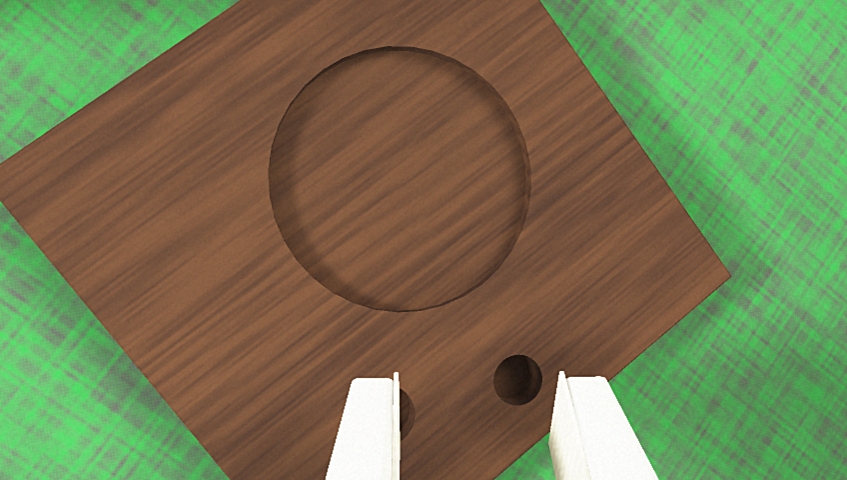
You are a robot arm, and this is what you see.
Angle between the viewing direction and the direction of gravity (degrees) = 10
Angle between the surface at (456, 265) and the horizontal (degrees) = 0
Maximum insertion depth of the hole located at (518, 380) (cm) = 0.8
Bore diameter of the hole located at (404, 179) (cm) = 4.9
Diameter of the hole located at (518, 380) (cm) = 1.0
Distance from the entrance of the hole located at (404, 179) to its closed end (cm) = 0.3
